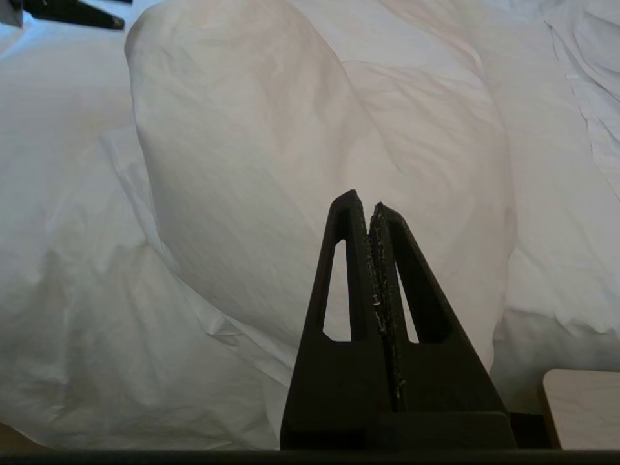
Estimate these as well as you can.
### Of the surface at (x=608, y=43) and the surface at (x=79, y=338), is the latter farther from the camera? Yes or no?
no

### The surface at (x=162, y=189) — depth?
about 34.0cm

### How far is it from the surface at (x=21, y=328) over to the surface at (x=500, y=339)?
about 51.9cm

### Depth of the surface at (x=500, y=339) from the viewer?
about 44.0cm

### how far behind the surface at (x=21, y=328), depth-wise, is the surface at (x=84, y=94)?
about 15.9cm

